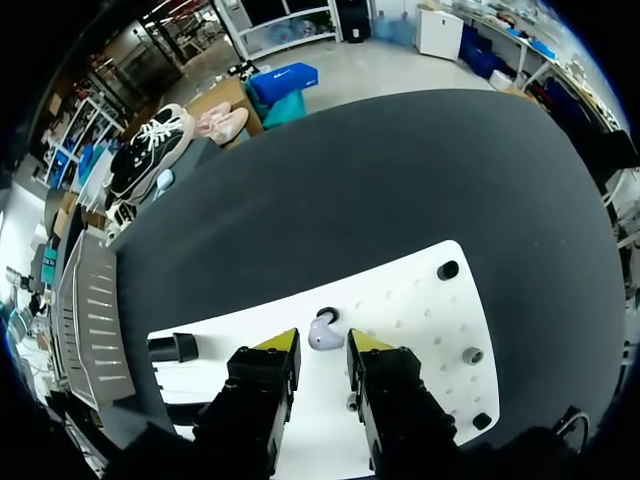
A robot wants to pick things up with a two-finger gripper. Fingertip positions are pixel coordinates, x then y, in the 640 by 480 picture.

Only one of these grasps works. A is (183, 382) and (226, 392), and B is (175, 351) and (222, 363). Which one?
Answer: B

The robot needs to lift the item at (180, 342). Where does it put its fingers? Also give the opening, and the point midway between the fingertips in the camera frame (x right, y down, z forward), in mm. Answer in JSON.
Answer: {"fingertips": [[191, 318], [201, 373]], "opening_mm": 45, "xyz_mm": [-101, 75, 131]}

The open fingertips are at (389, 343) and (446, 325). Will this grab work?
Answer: No

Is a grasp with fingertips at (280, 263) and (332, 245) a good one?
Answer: No

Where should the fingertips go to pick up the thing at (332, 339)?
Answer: [[300, 329], [360, 318]]

